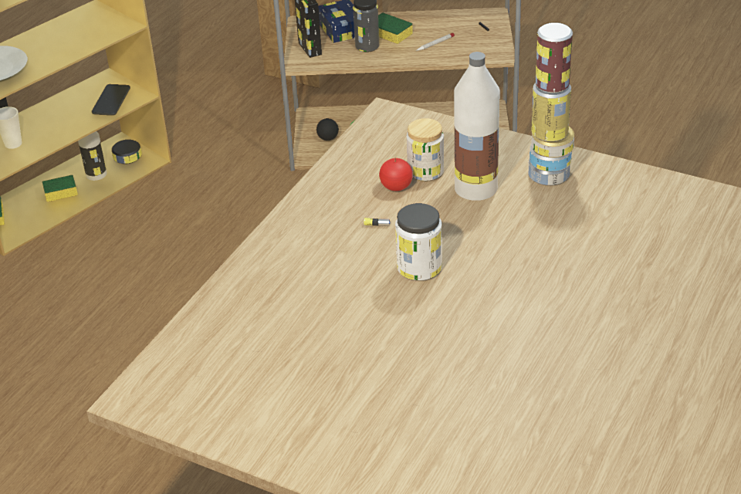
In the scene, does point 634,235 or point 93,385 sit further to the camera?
point 93,385

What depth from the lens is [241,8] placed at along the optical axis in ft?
15.16

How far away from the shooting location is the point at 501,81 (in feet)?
13.72

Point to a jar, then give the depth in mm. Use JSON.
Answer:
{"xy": [418, 241], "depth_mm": 2440}

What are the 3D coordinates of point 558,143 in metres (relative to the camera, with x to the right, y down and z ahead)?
(0.374, -0.205, 2.652)

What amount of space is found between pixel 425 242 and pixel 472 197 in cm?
28.2

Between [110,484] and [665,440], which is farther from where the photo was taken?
[110,484]

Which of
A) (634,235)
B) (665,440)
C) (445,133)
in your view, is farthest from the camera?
(445,133)

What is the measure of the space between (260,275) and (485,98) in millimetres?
546

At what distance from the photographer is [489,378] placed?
2297 millimetres

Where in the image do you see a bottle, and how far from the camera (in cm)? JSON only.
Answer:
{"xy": [476, 131], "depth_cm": 258.6}

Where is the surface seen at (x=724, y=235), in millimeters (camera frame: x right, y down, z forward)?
(683, -23, 2572)

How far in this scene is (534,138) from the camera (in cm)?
267.4

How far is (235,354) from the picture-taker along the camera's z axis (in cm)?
237.1

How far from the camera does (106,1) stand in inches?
146.46

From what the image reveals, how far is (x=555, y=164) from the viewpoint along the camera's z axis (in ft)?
8.79

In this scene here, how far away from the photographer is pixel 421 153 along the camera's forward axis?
270.0 cm

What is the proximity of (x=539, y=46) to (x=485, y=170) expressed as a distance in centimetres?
27.0

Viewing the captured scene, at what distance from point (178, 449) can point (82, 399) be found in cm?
102.7
